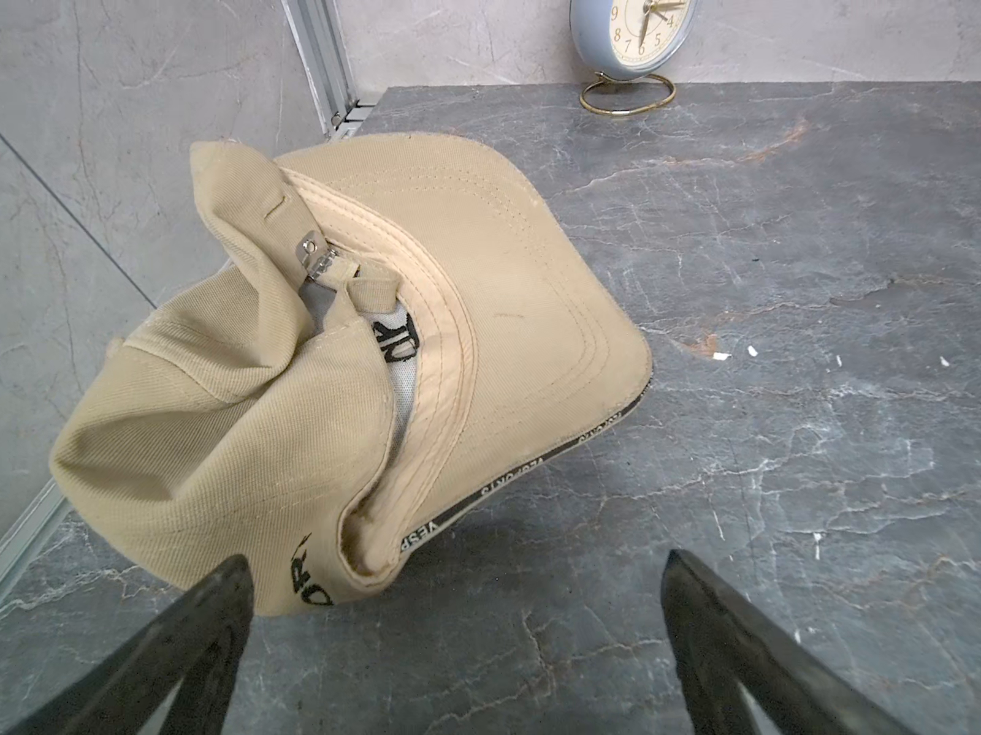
Estimate the sideways and vertical offset of the tan cap seen at (379, 358) from the gripper's line of sight. Answer in cm. Round it. Leave out the unit. Positive means right and up.

(-3, 1)

